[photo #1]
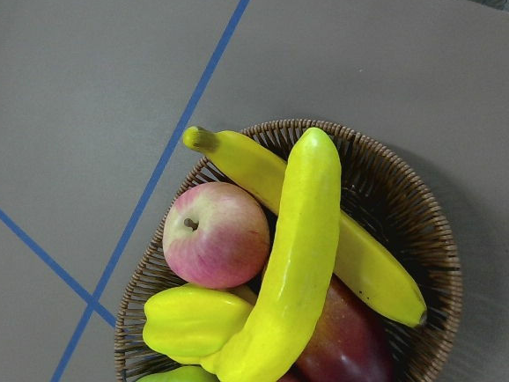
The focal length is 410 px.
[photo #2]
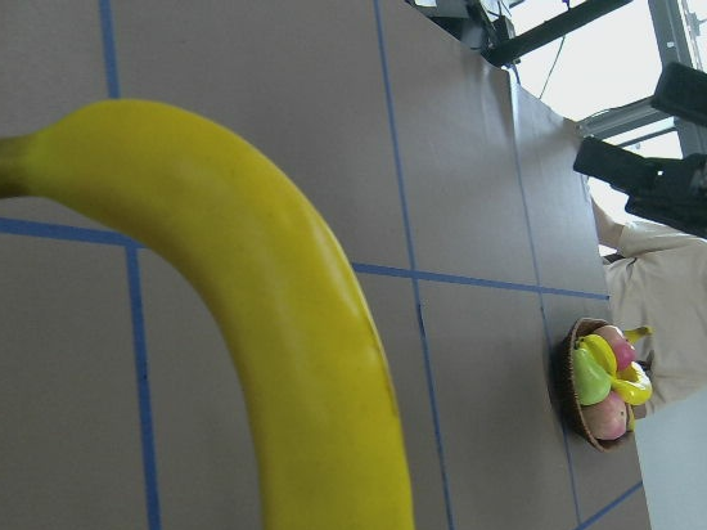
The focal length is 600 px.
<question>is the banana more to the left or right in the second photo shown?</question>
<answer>Left</answer>
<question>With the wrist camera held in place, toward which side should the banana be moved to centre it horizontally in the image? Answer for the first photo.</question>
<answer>Left</answer>
